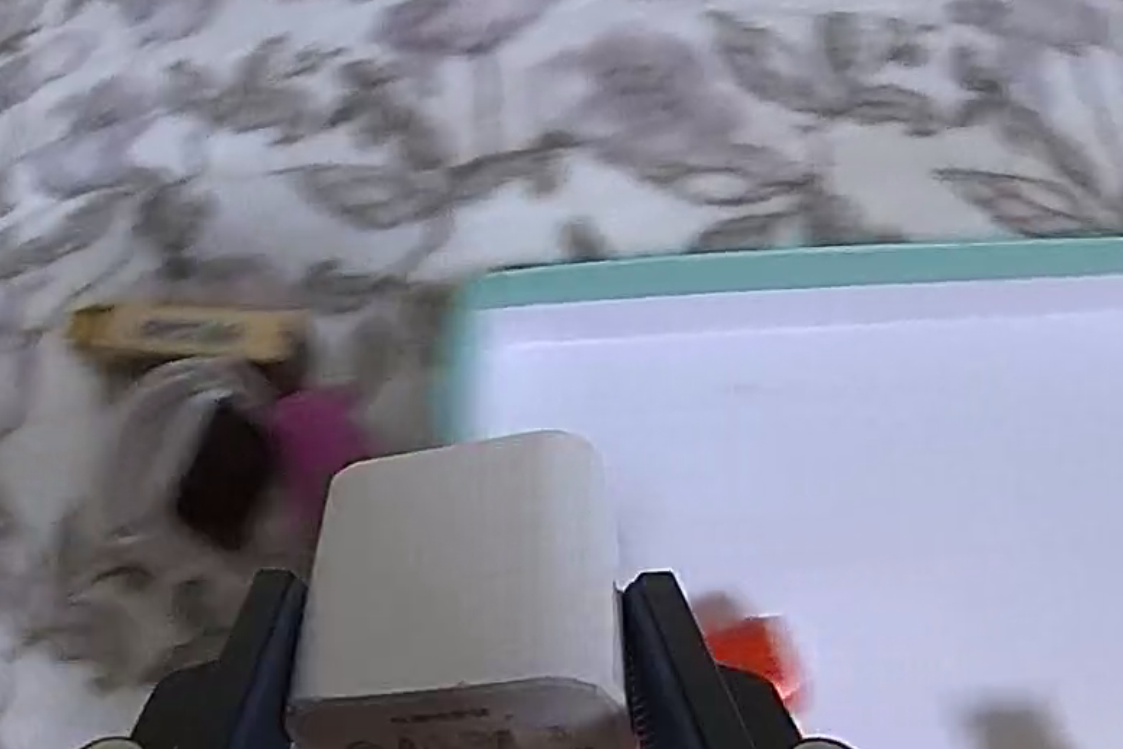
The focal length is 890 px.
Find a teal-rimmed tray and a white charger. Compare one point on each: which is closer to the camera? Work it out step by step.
Teal-rimmed tray: at (917, 256), depth ≈ 20.1 cm
White charger: at (461, 600), depth ≈ 10.5 cm
Depths: 10.5 < 20.1
Closer to the camera: white charger
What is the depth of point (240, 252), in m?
0.28
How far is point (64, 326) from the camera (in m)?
0.29
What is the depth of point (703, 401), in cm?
22.2
